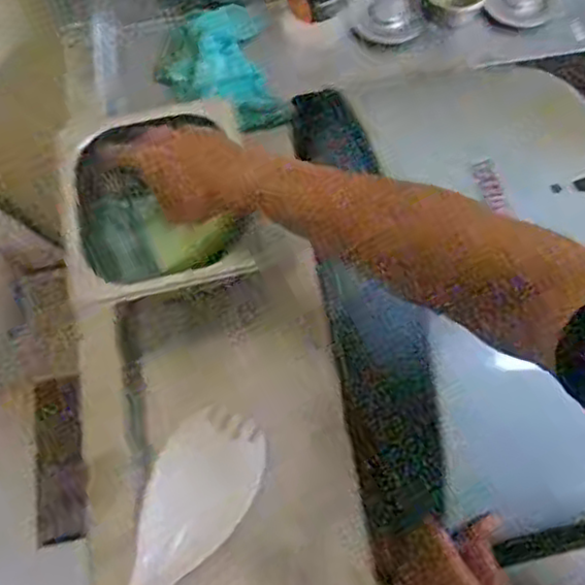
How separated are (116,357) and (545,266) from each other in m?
0.426

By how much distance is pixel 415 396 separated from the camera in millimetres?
600

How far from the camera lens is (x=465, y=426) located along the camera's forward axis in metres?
0.579

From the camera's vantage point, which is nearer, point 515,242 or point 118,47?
point 515,242

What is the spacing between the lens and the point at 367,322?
0.611m

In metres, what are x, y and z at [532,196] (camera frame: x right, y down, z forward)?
(0.212, -0.085, 0.623)

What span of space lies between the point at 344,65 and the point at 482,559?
1.773 feet

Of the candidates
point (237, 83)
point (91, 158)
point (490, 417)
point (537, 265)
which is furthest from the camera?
point (237, 83)

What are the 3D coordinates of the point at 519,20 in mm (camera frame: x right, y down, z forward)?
(263, -315, 803)

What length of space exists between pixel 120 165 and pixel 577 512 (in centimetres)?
45.6

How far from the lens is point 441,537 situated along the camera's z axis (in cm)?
59.3

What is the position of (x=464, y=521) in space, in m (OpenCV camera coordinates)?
(0.137, 0.179, 0.587)

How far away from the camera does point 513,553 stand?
1.921 feet

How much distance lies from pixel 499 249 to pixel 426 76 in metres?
0.478

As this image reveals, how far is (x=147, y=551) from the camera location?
655mm

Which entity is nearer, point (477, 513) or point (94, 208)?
point (477, 513)

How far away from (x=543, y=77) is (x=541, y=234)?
32.6 cm

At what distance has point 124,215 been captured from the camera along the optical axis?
2.119 feet

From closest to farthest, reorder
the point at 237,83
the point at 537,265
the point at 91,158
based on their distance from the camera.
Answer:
the point at 537,265, the point at 91,158, the point at 237,83

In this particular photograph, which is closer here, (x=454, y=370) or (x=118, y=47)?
(x=454, y=370)

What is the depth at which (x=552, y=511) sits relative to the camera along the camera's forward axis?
1.826 ft

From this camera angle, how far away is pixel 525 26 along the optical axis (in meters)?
0.805
